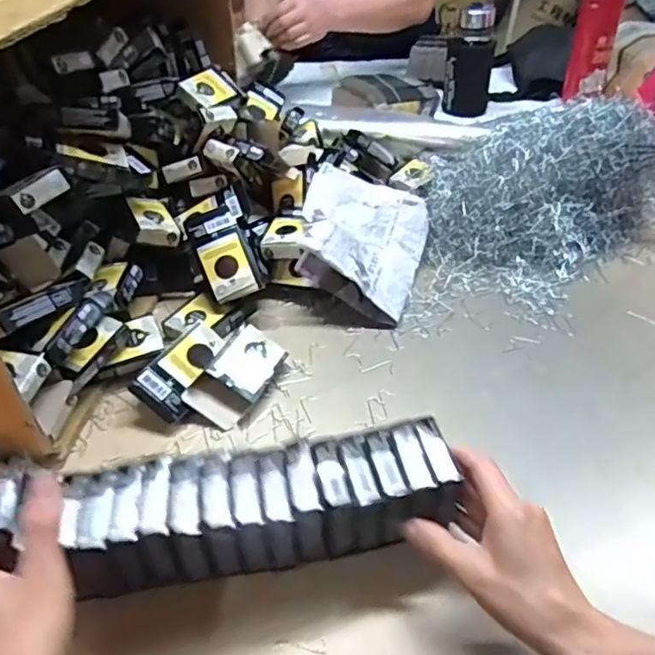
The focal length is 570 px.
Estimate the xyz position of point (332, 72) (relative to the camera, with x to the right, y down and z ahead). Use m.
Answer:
(0.011, -0.545, 1.222)

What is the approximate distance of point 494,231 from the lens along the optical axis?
0.679m

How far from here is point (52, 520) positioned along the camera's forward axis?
0.329m

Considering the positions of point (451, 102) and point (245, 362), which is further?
point (451, 102)

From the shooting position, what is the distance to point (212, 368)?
20.91 inches

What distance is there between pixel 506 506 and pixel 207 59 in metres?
0.693

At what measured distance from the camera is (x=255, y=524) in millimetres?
373

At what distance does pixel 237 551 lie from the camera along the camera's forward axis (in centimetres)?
37.9

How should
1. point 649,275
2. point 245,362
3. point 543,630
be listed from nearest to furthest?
point 543,630
point 245,362
point 649,275

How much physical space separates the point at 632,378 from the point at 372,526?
0.319 m

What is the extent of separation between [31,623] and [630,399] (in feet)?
1.672

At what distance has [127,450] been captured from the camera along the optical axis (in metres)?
0.510

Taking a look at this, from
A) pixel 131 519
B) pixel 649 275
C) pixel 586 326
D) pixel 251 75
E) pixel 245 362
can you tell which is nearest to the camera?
pixel 131 519

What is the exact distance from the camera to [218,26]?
2.654ft

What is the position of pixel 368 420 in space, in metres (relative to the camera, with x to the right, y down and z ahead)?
(0.038, 0.086, 0.533)

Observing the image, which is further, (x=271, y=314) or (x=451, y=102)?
(x=451, y=102)

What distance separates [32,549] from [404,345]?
15.31 inches

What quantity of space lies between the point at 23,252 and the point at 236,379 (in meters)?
0.218

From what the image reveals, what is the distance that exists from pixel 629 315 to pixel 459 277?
0.614 feet

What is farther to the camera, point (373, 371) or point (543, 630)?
point (373, 371)

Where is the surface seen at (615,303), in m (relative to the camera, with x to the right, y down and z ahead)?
(0.315, -0.026, 0.622)

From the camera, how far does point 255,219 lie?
718 millimetres

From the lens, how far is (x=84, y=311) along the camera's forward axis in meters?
0.528
